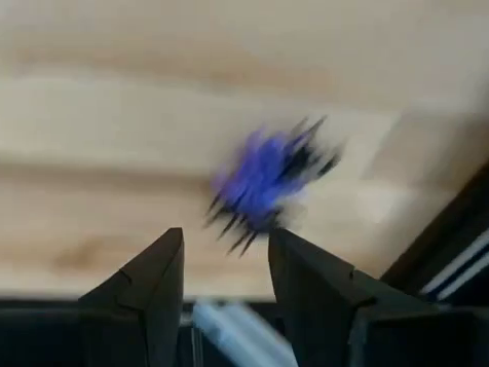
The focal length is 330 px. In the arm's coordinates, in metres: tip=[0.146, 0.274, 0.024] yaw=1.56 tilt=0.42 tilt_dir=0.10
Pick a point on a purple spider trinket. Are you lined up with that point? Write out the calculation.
Purple spider trinket: at (268, 181)
Where the gripper would land: (223, 179)
Gap right in the picture ~ 0.018 m
Gap up in the picture ~ -0.001 m
Picture right, in the arm's axes = (cos(yaw), sin(yaw)) = (cos(1.56), sin(1.56)) = (0.011, 1.000)
Picture up, in the arm's axes = (-sin(yaw), cos(yaw)) = (-1.000, 0.011)
Move = gap right * picture right + gap up * picture up = 0.018 * (0.011, 1.000) + (-0.001) * (-1.000, 0.011) = (0.001, 0.018) m
New position = tip + move = (0.146, 0.274) + (0.001, 0.018) = (0.147, 0.292) m
Distance to move = sqrt(0.001**2 + 0.018**2) = 0.018 m
Lined up (within 0.02 m)? 0.018 < 0.02, so yes
